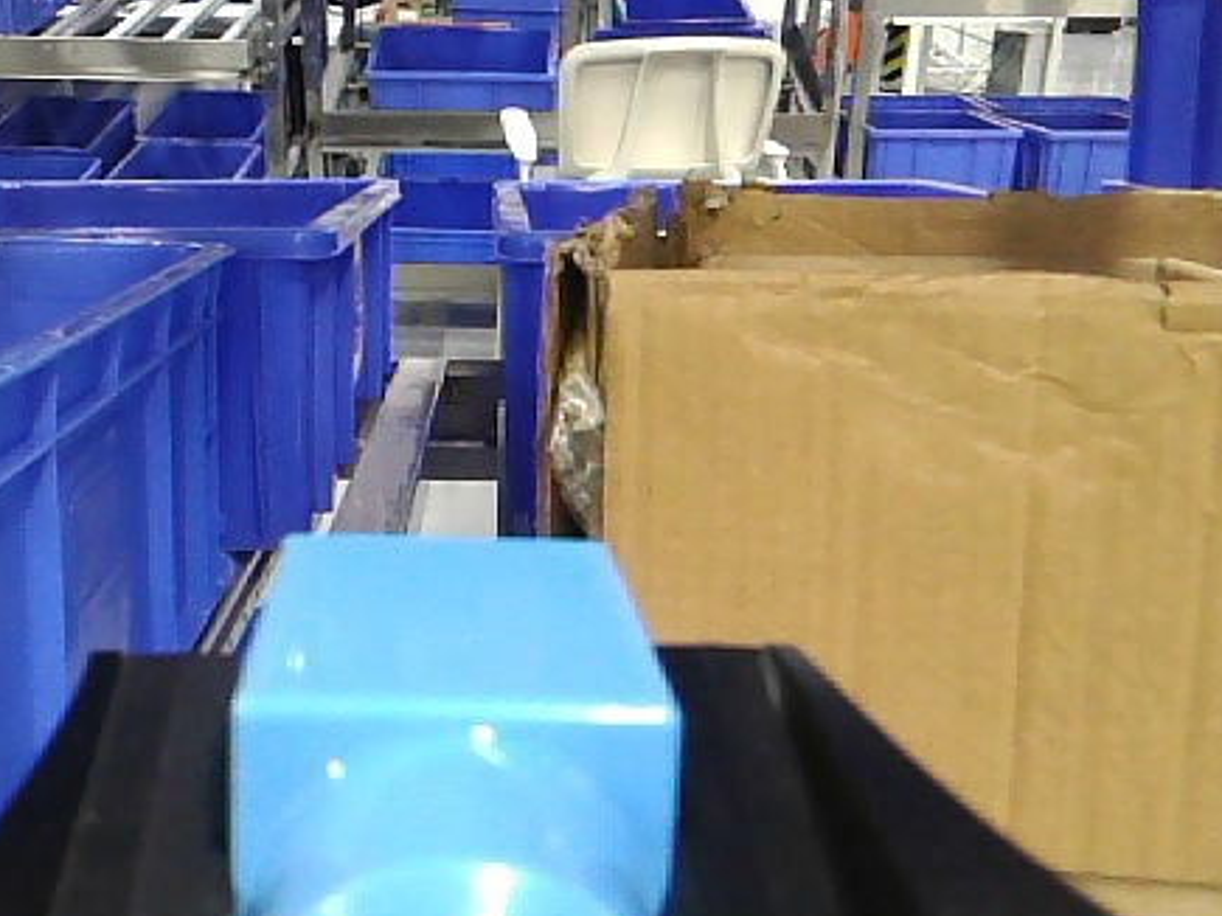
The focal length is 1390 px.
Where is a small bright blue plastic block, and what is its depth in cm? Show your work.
Pixel: (459, 726)
Endpoints: (231, 814), (672, 814)
Size in the image = 672 - 231 = 441 px
True size ≈ 2.9 cm
Distance = focal length * true size / size in the image = 1390 * 2.9 / 441 = 9.1 cm
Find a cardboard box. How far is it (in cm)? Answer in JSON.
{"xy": [995, 453], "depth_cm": 34.7}
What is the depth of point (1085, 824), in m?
0.358
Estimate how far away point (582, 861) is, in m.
0.085
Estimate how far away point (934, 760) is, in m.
0.363
